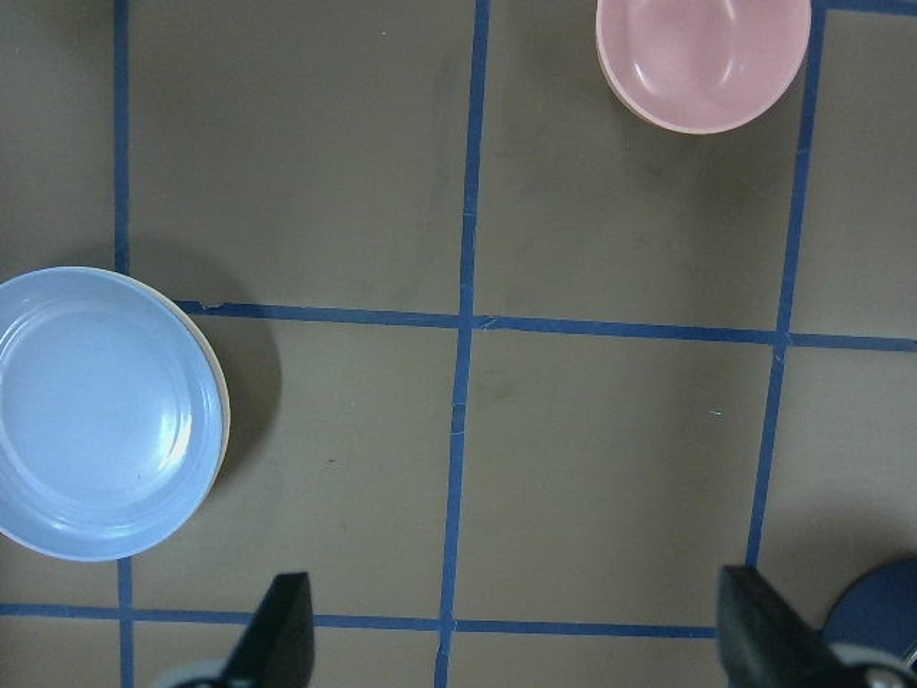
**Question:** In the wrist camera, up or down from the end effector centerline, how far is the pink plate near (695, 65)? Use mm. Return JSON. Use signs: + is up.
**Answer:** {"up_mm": 216}

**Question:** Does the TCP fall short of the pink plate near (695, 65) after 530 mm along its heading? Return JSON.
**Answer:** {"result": false}

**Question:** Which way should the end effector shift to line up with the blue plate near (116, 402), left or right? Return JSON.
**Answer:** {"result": "left"}

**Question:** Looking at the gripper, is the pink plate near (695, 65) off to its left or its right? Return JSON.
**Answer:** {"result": "right"}

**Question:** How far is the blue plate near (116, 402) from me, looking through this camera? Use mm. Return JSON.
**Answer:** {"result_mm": 480}

